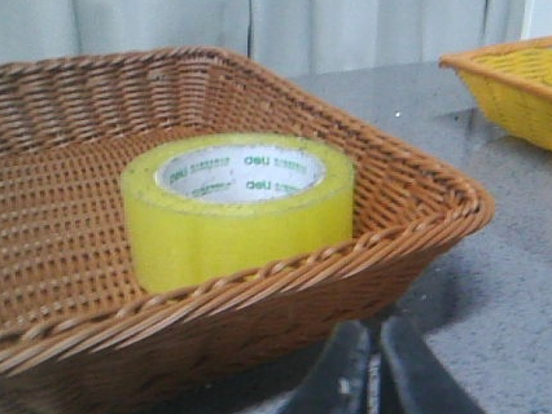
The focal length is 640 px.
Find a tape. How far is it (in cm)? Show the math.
Pixel: (217, 205)
Edges: (126, 224), (353, 179)
Size in pixels = √((353 − 126)² + (224 − 179)²) = 231 px
True size ≈ 10.5 cm
Depth = focal length × true size / size in pixels = 640 × 10.5 / 231 = 29.1 cm
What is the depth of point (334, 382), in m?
0.087
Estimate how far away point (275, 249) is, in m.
0.273
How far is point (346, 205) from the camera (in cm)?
30.1
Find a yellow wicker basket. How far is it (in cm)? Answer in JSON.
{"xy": [524, 82], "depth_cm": 47.1}
